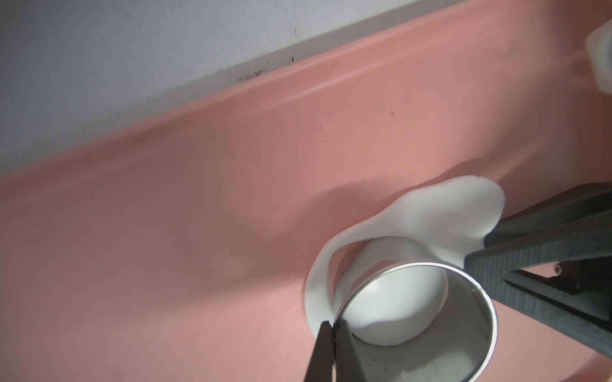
Estimate the real-world distance between the point at (251,202) and the point at (310,134). Roughly is fine. Tell me briefly.
=> Straight line: 5 cm.
From the camera, how far is the round white wrapper @ (390,307)? Roughly is fine. Tell me briefly.
=> Looks like 12 cm.
Please tell me the depth of the point at (251,202) as seen from the camera. Roughly is fine. Answer in a sentence.
=> It's 11 cm away.
hey which is further back, the point at (539,337) or the point at (310,134)
Tell me briefly.
=> The point at (539,337), I'd say.
Find the depth of the point at (123,115). Roughly is fine. Tell me briefly.
=> Roughly 10 cm from the viewpoint.
